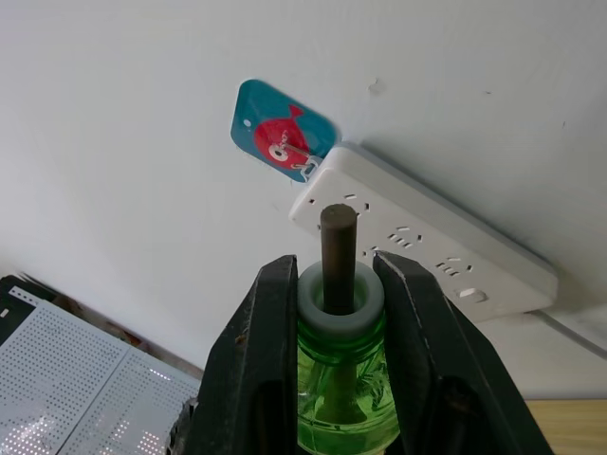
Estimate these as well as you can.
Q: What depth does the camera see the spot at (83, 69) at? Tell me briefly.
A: Around 30.7 cm.
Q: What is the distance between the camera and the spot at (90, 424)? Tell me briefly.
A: Roughly 116.9 cm.
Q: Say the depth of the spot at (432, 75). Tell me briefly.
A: That's 19.2 cm.
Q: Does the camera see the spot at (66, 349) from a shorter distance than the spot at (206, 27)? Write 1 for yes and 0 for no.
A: 0
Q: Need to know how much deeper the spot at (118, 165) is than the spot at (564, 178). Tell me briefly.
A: The spot at (118, 165) is farther by 20.7 cm.
